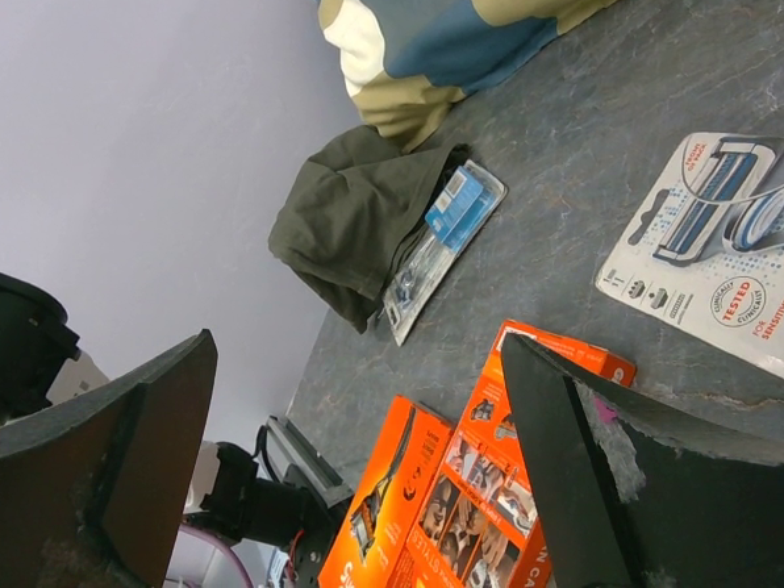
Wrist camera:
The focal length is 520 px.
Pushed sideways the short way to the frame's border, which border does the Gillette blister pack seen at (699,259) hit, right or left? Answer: right
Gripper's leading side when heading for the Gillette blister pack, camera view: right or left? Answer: right
